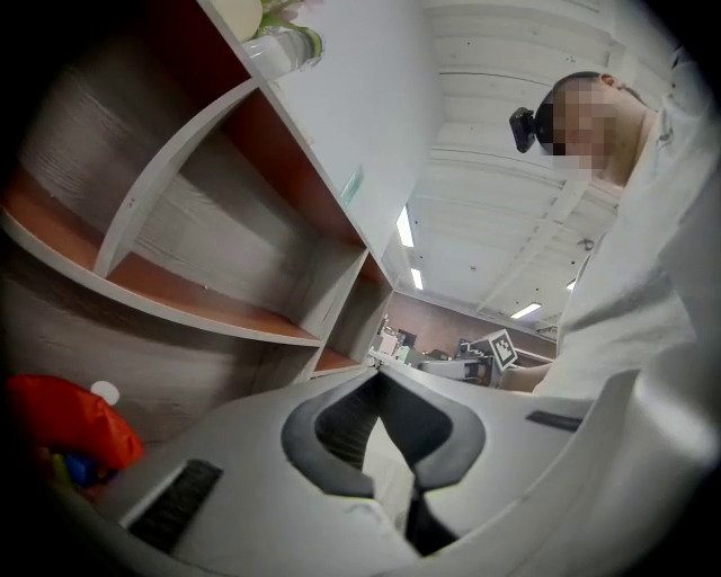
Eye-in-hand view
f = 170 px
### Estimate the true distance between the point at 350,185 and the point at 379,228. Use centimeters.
About 35.2 centimeters.

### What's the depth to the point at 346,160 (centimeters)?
About 38.0 centimeters.

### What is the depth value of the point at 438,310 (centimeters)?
About 461.4 centimeters.

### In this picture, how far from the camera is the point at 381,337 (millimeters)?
About 2449 millimeters.

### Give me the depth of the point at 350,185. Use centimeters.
About 29.1 centimeters.

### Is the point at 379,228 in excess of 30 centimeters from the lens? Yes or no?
Yes.

